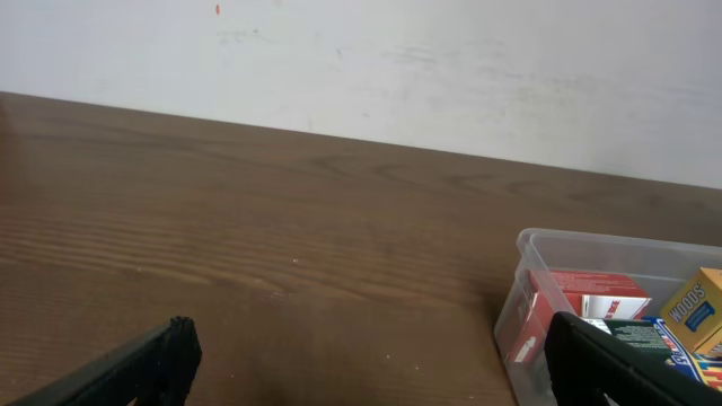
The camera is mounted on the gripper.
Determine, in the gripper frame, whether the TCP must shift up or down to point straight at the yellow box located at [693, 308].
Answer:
down
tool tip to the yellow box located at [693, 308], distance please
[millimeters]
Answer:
324
